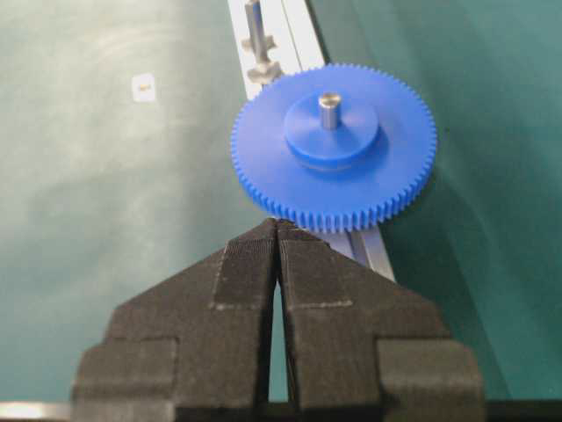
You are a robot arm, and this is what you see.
Measure the width of the gear at (344, 178) from the image. No need to be exact. Write numbers in words.
=> Eleven centimetres.
What's the depth to the gear at (344, 178)? No need to be exact. Write numbers in words.
=> Thirty-one centimetres.
